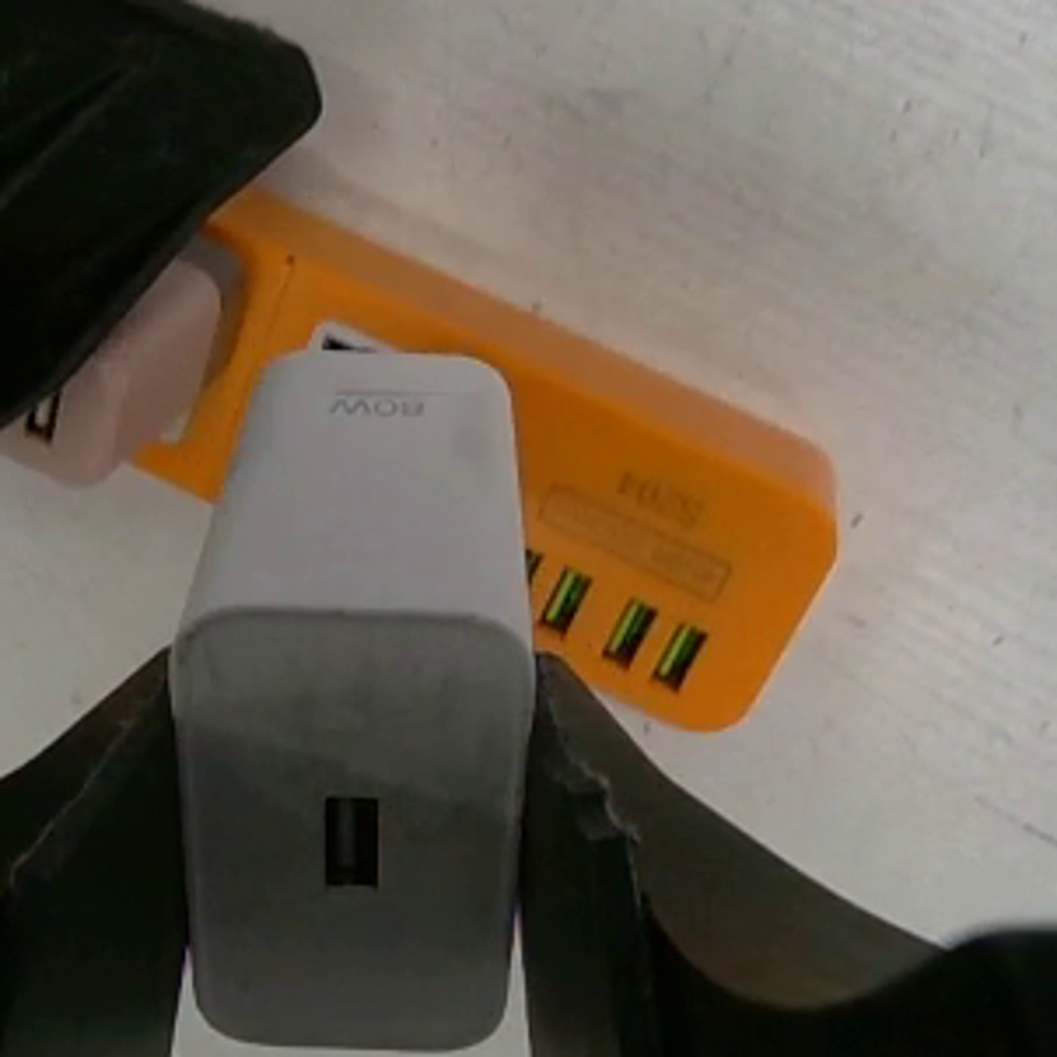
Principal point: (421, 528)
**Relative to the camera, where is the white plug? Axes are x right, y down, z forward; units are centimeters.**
(-0.6, 1.2, 11.6)

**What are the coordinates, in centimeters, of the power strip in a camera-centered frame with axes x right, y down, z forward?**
(4.3, -0.2, 22.8)

